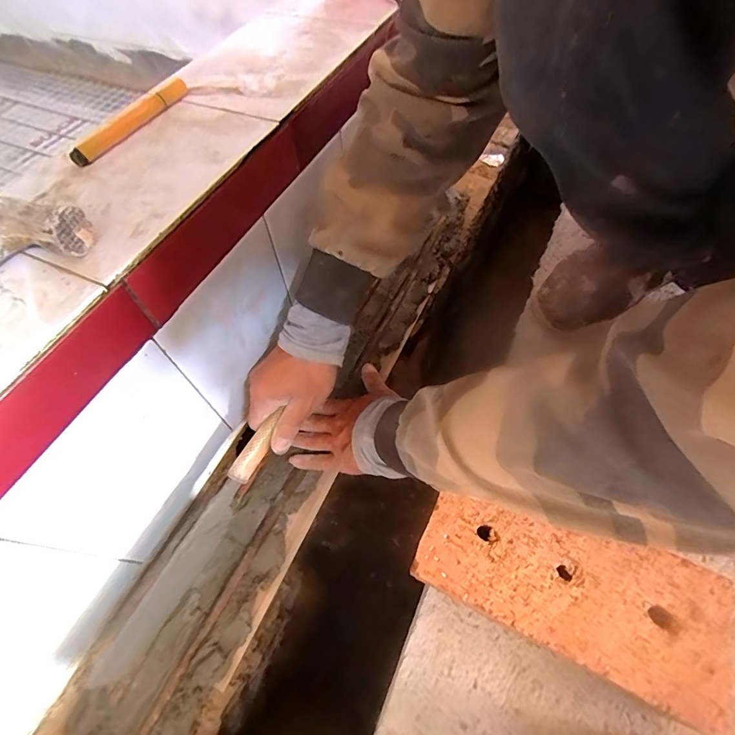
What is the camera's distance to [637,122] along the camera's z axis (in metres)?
0.212

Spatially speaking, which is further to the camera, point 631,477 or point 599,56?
point 599,56

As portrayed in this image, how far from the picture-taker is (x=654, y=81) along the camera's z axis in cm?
19.5

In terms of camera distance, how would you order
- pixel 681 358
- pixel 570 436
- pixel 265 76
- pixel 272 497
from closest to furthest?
pixel 681 358 < pixel 570 436 < pixel 265 76 < pixel 272 497

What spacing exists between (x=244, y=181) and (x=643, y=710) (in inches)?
21.07

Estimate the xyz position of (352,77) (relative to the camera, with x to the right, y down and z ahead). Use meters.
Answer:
(-0.016, -0.310, 0.422)

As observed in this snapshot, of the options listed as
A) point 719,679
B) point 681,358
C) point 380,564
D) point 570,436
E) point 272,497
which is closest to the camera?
point 681,358

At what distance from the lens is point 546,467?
20.4 cm

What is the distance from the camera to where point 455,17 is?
0.272 m

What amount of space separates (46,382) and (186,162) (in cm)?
19.3

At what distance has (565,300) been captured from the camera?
489mm

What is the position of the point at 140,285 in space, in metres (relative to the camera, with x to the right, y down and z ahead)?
(-0.152, -0.055, 0.264)

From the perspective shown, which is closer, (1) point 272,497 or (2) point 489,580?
(2) point 489,580

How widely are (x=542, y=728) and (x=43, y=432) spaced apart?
1.397 ft

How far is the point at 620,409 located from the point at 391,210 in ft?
0.825

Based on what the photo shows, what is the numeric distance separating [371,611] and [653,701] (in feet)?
2.069

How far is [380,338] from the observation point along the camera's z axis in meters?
0.588

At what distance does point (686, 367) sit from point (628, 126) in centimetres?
14.8

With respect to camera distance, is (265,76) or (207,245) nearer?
(207,245)

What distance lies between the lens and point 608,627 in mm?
304

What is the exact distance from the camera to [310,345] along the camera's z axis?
1.248 ft

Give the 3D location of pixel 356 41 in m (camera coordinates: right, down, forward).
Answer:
(-0.011, -0.337, 0.410)

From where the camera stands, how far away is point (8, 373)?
21.3cm
